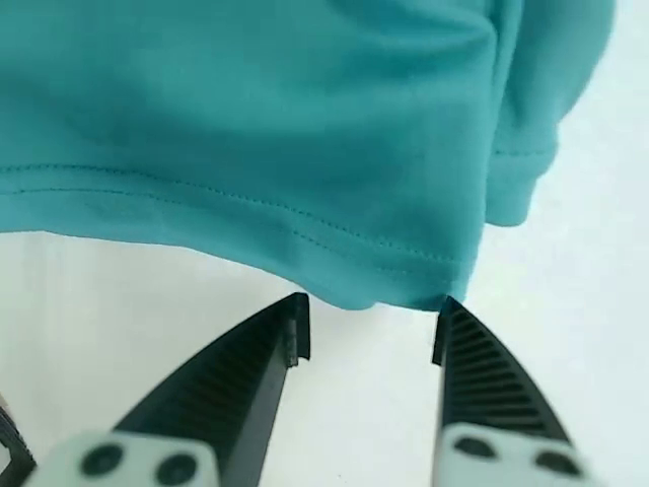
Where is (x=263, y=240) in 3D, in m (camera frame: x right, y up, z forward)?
(-0.021, 0.001, 0.137)

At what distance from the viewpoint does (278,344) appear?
11.4 centimetres

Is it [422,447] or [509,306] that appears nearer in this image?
[509,306]

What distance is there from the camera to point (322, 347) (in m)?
0.167

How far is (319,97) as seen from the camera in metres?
0.115

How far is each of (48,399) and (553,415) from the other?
0.197m

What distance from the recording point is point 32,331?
0.177m

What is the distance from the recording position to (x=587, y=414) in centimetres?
17.0

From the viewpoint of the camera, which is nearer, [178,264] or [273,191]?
[273,191]

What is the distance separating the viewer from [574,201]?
135 mm

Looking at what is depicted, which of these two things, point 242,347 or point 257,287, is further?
point 257,287

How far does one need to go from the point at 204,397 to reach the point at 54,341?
4.77 inches

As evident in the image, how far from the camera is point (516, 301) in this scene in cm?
15.2

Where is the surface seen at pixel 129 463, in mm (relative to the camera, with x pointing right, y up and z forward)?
(-31, -34, 70)

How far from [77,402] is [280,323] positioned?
0.412 ft

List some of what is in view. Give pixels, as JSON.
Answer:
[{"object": "teal shirt", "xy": [255, 133]}]

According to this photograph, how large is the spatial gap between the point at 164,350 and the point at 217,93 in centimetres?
10.4

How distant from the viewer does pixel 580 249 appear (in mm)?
141
